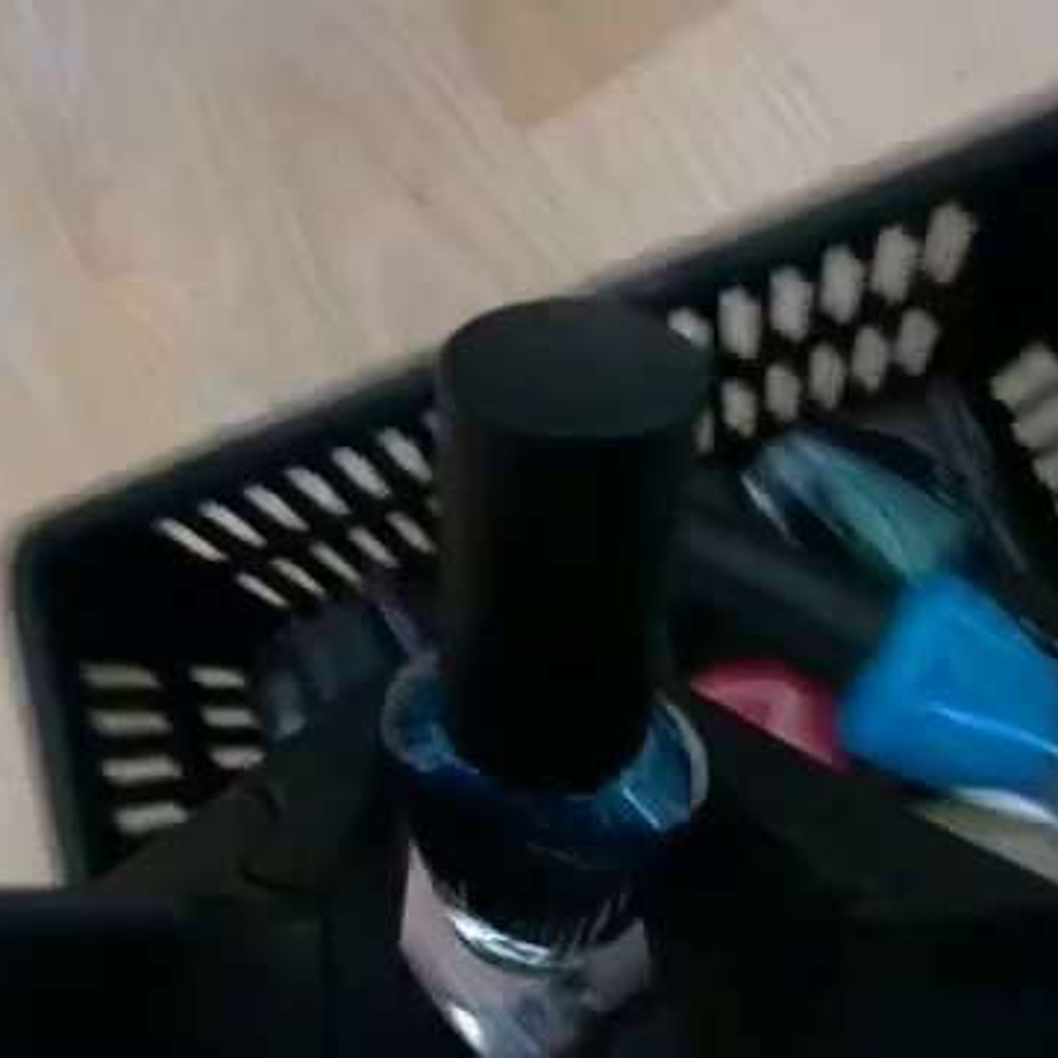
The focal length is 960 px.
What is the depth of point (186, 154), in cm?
20.6
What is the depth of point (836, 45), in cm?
17.3
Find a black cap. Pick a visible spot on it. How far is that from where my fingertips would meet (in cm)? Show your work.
Where the fingertips would meet: at (506, 696), depth ~ 10.9 cm
Black cap: at (574, 380), depth ~ 6.3 cm
Ahead = object depth - fingertip depth = 6.3 - 10.9 = -4.6 cm
Right of the fingertips ~ 0.0 cm
Down from the fingertips ~ -2.9 cm
Total distance = sqrt(ahead**2 + right**2 + down**2) = sqrt((-4.6)**2 + 0.0**2 + (-2.9)**2) = 5.4 cm
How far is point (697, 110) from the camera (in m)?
0.178
